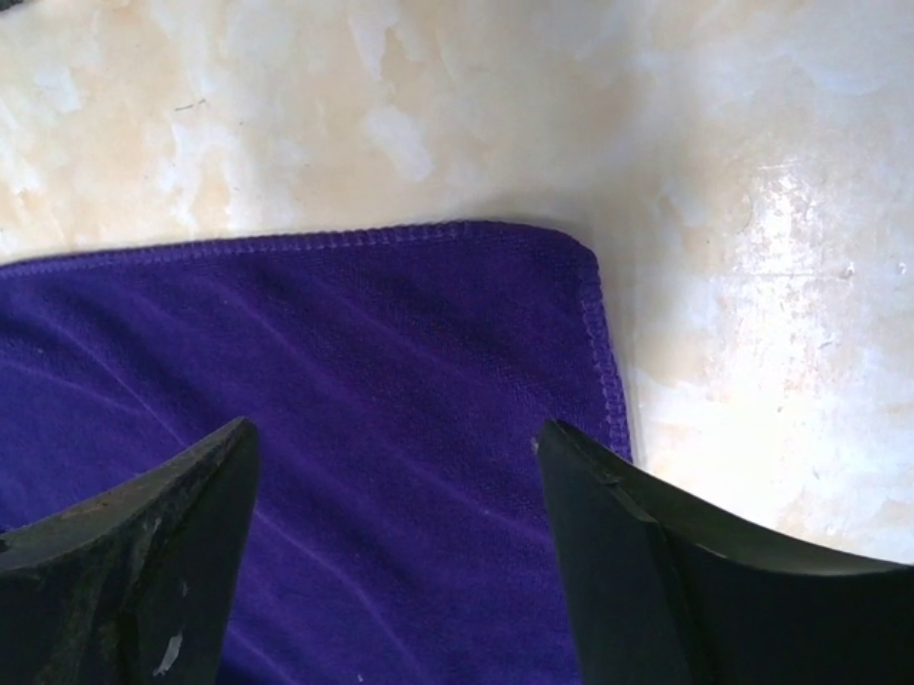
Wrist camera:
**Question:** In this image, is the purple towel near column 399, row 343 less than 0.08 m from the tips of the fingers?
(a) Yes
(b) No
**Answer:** a

